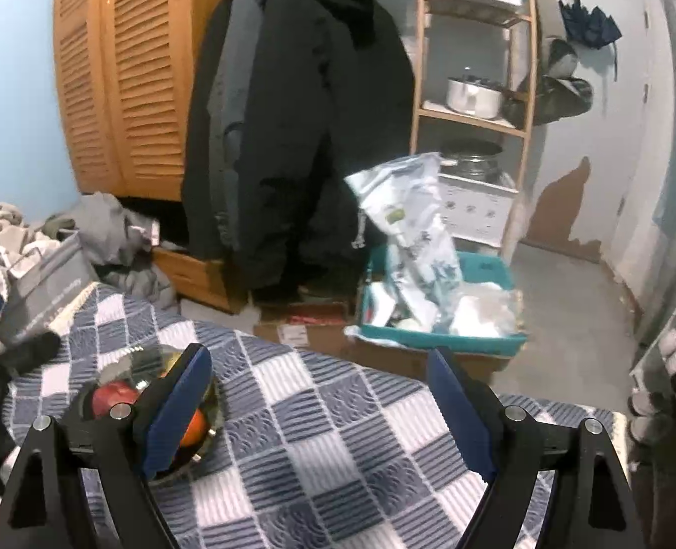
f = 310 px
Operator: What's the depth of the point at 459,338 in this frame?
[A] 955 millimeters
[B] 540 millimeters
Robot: [B] 540 millimeters
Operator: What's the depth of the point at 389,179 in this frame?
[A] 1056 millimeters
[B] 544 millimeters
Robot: [B] 544 millimeters
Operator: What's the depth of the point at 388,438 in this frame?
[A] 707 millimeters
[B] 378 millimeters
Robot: [B] 378 millimeters
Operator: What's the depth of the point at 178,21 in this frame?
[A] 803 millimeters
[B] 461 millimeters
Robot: [B] 461 millimeters
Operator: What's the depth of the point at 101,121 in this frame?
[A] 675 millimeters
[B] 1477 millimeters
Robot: [A] 675 millimeters
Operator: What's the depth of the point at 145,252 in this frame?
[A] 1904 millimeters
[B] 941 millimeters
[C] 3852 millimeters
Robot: [B] 941 millimeters
